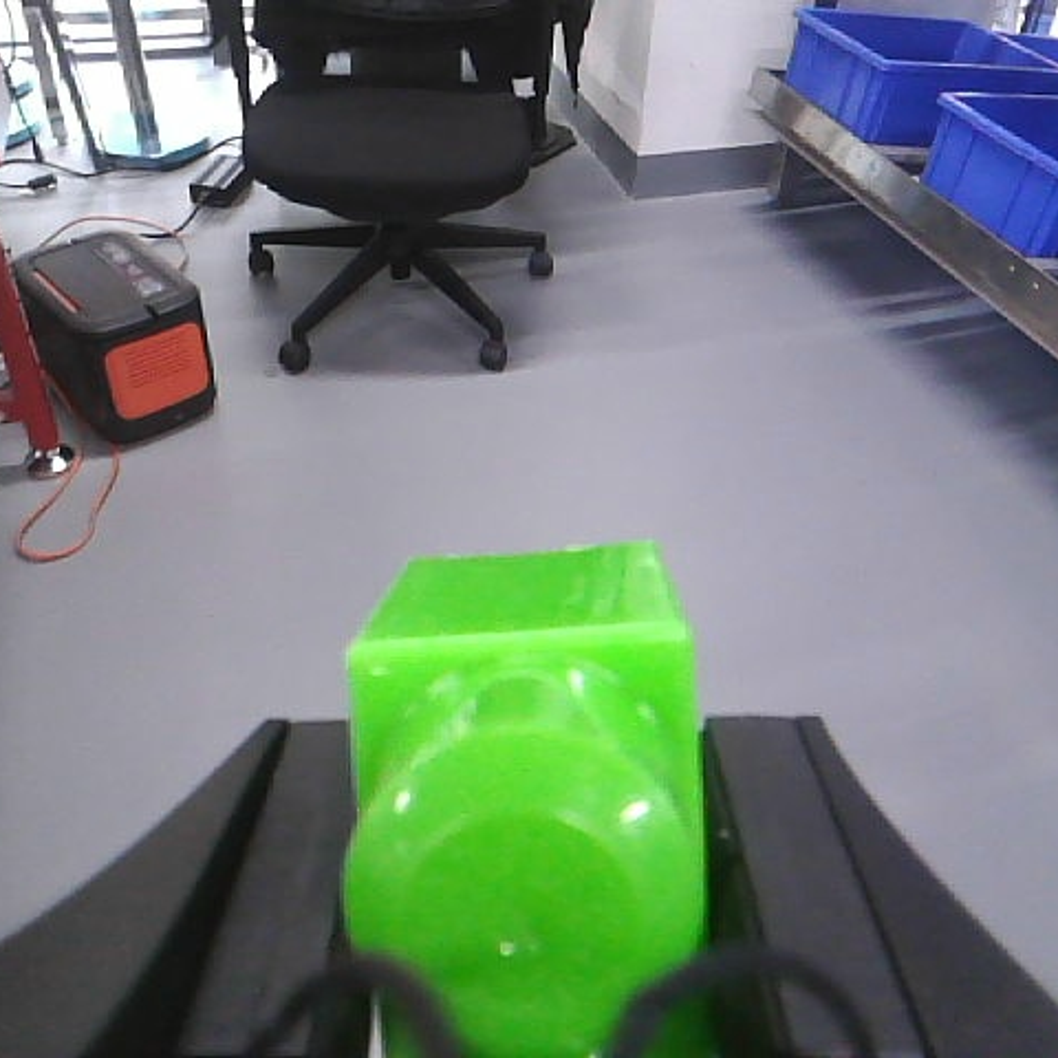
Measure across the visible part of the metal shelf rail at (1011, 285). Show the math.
True size: about 10.0 cm
Endpoints: (994, 308), (1032, 260)
Apparent size = sqrt((1032 - 994)^2 + (308 - 260)^2) = 61 px
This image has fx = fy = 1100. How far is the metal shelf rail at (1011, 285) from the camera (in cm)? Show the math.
Distance = focal length * true size / apparent size = 1100 * 10.0 / 61 = 180.3 cm
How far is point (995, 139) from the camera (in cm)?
183.7
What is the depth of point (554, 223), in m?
2.648
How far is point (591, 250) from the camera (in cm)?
253.6
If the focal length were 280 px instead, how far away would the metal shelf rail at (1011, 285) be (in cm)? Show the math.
Distance = focal length * true size / apparent size = 280 * 10.0 / 61 = 45.9 cm
